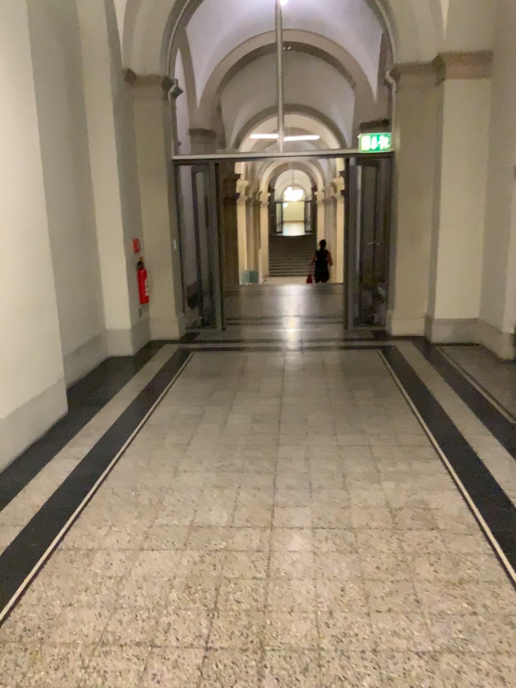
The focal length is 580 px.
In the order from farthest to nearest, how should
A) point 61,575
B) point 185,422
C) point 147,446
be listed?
point 185,422, point 147,446, point 61,575

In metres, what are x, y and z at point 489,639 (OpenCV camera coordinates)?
(0.82, 1.08, 2.05)

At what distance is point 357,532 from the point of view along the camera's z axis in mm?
2754

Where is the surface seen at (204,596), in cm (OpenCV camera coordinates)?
(-21, 105, 232)

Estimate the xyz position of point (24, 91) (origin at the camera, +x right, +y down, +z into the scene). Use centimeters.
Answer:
(-151, -159, 374)

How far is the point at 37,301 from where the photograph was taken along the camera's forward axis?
397 centimetres

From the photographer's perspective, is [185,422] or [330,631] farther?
[185,422]

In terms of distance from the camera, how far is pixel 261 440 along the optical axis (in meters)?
3.87

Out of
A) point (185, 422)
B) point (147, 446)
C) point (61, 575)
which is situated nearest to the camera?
point (61, 575)

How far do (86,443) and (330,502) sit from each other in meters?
1.77

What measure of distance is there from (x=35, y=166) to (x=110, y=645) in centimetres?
302

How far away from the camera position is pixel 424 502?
118 inches

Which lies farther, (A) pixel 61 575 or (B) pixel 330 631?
(A) pixel 61 575

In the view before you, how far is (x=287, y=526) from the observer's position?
2.82 meters

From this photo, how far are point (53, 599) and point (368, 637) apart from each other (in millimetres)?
1248

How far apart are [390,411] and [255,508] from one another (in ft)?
5.53

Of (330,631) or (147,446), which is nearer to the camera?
(330,631)

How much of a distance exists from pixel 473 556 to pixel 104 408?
2.98 metres

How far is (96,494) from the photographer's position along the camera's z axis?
3184 millimetres

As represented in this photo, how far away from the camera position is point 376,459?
11.6ft

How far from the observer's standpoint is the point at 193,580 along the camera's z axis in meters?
2.43

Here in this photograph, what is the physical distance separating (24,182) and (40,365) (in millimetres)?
1230

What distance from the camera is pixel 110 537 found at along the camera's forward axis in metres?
2.76
